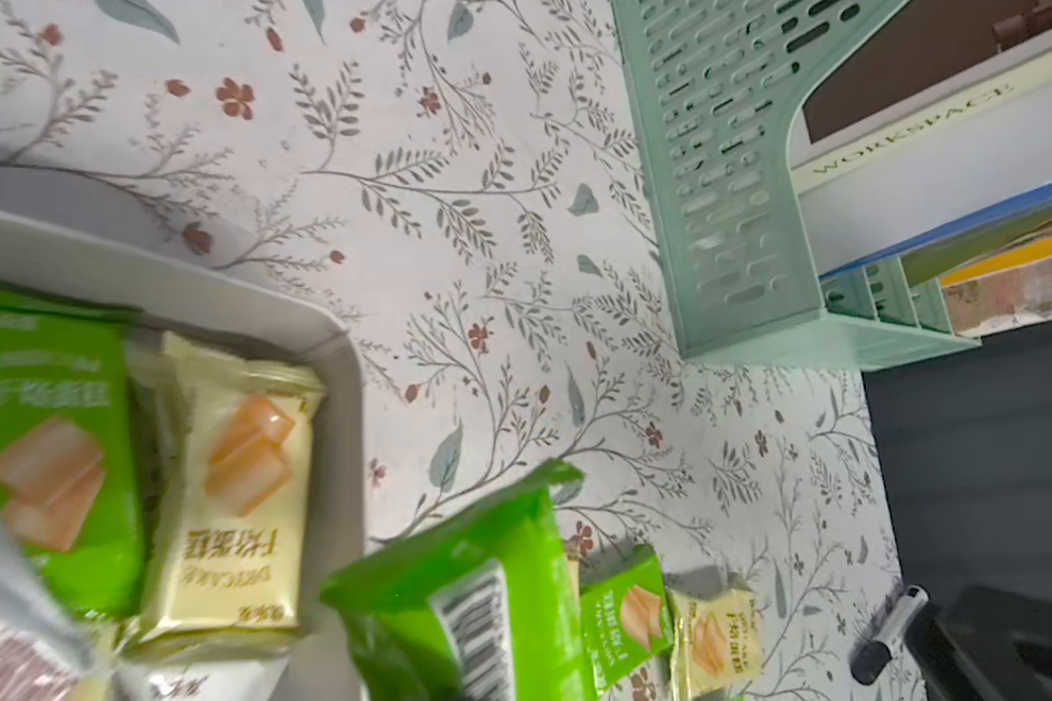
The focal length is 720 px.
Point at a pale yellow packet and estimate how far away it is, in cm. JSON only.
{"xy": [238, 406], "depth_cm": 20.7}
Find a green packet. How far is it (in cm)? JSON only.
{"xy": [47, 455], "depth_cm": 18.6}
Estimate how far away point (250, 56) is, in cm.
29.1
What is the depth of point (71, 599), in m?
0.182
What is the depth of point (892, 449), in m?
0.674
